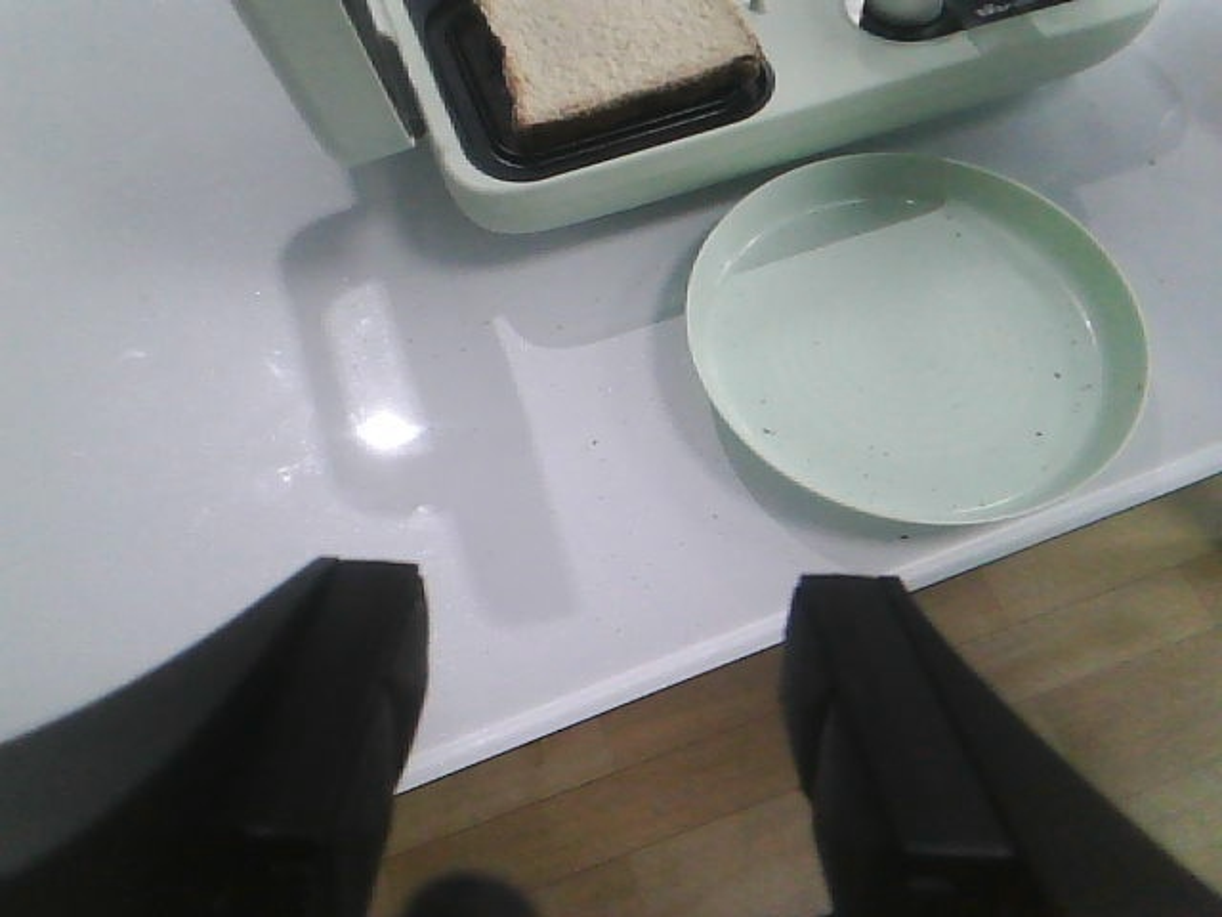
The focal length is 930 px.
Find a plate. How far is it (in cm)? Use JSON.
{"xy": [919, 339], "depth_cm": 40.2}
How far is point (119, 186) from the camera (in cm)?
46.8
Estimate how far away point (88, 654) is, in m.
0.350
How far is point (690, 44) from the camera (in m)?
0.387
